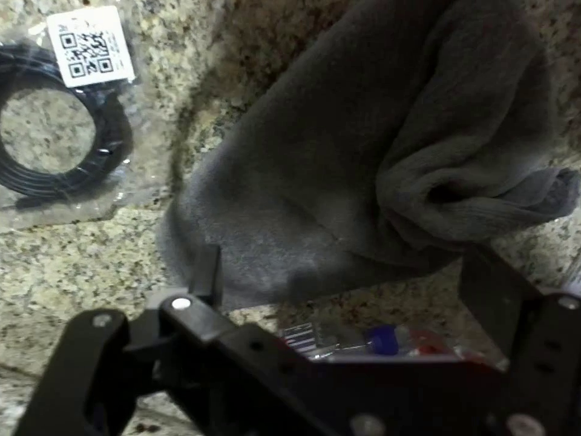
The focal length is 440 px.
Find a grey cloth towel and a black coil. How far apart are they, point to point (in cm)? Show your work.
Grey cloth towel: pixel (370, 171), depth: about 36.3 cm
Black coil: pixel (9, 68), depth: about 32.9 cm
Gap in the image plane: about 28.5 cm
Depth gap = 36.3 - 32.9 = 3.4 cm
Total distance = sqrt(gap in the image plane^2 + depth gap^2) = sqrt(28.5^2 + 3.4^2) = 28.7 cm
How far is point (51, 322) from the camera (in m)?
0.46
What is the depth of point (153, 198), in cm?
40.4
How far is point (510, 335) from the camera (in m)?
0.13
